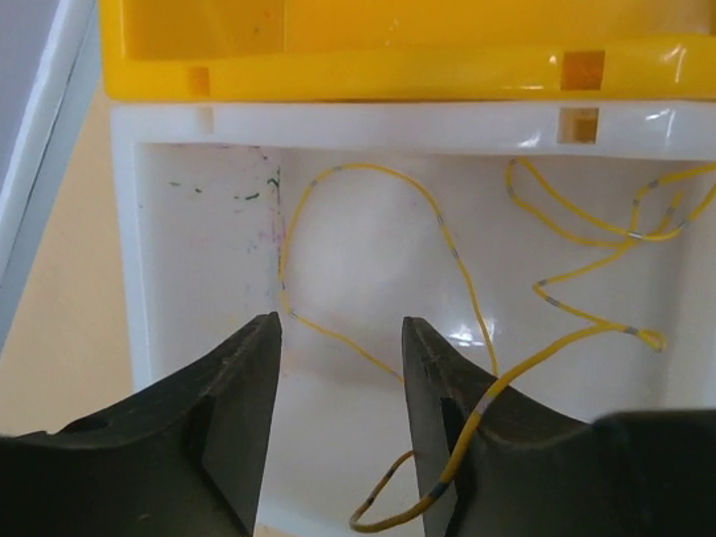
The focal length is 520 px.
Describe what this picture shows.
A gripper with two black fingers is above a white plastic bin with a thin yellow cord looping through it, next to a bright yellow plastic container.
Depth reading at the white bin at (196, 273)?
approx. 17.3 centimetres
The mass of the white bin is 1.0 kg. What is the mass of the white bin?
The white bin has a mass of 1.0 kg.
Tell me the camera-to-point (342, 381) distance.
approx. 22.5 centimetres
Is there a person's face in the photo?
No, there isn't.
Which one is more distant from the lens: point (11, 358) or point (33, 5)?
point (11, 358)
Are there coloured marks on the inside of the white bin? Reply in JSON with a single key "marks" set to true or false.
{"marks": true}
